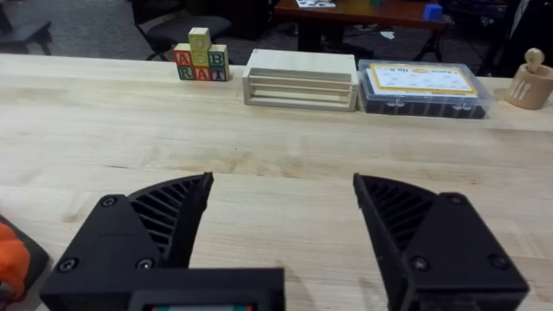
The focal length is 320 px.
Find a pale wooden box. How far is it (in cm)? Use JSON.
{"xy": [304, 80], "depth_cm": 52.7}
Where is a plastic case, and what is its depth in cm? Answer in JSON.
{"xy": [446, 106], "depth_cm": 50.2}
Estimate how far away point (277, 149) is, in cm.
45.1
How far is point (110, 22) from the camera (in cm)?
377.8
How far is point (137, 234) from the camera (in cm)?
12.2
